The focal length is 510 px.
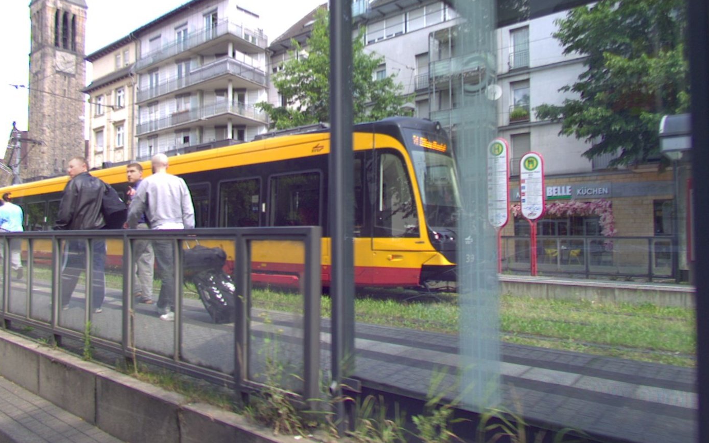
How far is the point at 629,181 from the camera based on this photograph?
2471cm

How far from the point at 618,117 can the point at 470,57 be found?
1895 cm

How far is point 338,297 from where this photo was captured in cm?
995

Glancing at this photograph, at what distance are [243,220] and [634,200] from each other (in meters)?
25.6

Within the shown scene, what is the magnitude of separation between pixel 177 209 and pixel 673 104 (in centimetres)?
1796

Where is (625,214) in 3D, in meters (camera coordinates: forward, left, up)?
(24.80, -12.26, 0.35)

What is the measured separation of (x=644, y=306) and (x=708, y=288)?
3.42 feet

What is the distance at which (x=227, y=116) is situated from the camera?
35045 millimetres

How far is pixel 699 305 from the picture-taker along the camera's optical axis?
8787 mm

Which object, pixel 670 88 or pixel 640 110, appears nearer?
pixel 670 88

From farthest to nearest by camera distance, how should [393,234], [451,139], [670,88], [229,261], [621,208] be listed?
[621,208] → [670,88] → [451,139] → [393,234] → [229,261]

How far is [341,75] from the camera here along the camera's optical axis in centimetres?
237

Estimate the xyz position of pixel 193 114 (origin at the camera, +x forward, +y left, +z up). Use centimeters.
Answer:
(3744, 1207, 777)

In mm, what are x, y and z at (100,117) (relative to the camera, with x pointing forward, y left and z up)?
(46860, 24357, 9701)

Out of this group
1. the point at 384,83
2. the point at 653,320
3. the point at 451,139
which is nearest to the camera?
the point at 384,83

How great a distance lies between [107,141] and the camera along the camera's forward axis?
45948mm

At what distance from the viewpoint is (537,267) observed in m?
12.5

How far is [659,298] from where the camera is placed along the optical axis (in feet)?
30.1

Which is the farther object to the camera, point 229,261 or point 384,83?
point 229,261

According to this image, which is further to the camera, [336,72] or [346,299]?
[346,299]

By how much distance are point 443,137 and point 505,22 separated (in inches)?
304

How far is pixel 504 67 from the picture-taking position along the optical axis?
198cm

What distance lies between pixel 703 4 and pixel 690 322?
7.52 meters
